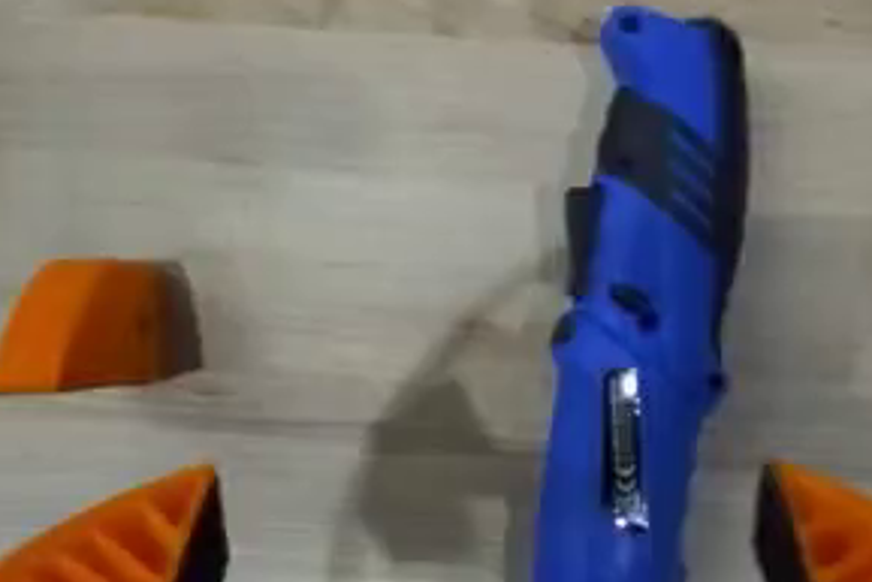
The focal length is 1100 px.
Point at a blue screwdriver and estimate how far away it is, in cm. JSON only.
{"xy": [653, 215], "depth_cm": 32.6}
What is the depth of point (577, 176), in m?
0.363
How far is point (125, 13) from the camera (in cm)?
36.8
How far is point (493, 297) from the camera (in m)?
0.368
